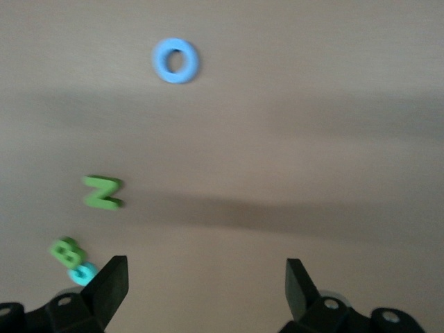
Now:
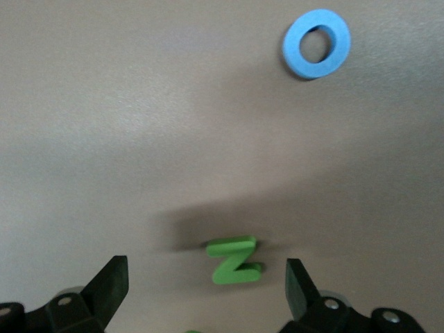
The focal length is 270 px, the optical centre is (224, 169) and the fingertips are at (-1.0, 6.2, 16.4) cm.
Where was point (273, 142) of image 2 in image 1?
[141, 117]
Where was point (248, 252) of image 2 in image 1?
[113, 190]
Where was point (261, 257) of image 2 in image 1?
[122, 196]
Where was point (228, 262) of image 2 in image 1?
[96, 192]
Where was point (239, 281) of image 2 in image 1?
[102, 207]
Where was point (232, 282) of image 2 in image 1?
[97, 206]
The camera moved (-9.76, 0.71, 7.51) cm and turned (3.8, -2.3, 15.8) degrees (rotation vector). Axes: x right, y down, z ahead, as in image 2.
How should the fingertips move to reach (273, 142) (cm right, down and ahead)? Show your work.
Same point in image 1: (141, 117)
Lens distortion: small
Corrected for the turn = (141, 117) rotated by (-3.8, 2.3, -15.8) degrees = (145, 158)
Shift in x = 145 − 273 = -128 px
Pixels from centre = 145 − 224 = -79 px
Depth = (focal length × move right − pixels from centre × move ahead) / shift = (270 × (-9.76) − (-79) × 7.51) / (-128) = (-2635.2 − (-593.29)) / (-128) = -2041.91 / (-128) = 16.0 cm
Right of the camera = (x − centre x) × depth / focal length = (273 − 224) × 16.0 / 270 = 2.9 cm
Down from the camera = (y − centre y) × depth / focal length = (142 − 169) × 16.0 / 270 = -1.6 cm
Offset = (right, down, depth) − fingertips = (2.9, -1.6, 16.0) − (-1.0, 6.2, 16.4) = (3.9, -7.8, -0.4) cm
Would closing now pinch that exact spot? no
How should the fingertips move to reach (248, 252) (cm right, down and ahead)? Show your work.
Same point in image 1: (113, 190)
Lens distortion: small
Corrected for the turn = (113, 190) rotated by (-3.8, 2.3, -15.8) degrees = (136, 235)
Shift in x = 136 − 248 = -112 px
Pixels from centre = 136 − 224 = -88 px
Depth = (focal length × move right − pixels from centre × move ahead) / shift = (270 × (-9.76) − (-88) × 7.51) / (-112) = (-2635.2 − (-660.88)) / (-112) = -1974.32 / (-112) = 17.6 cm
Right of the camera = (x − centre x) × depth / focal length = (248 − 224) × 17.6 / 270 = 1.6 cm
Down from the camera = (y − centre y) × depth / focal length = (252 − 169) × 17.6 / 270 = 5.4 cm
Offset = (right, down, depth) − fingertips = (1.6, 5.4, 17.6) − (-1.0, 6.2, 16.4) = (2.6, -0.8, 1.2) cm
Would closing now pinch that exact spot? maybe
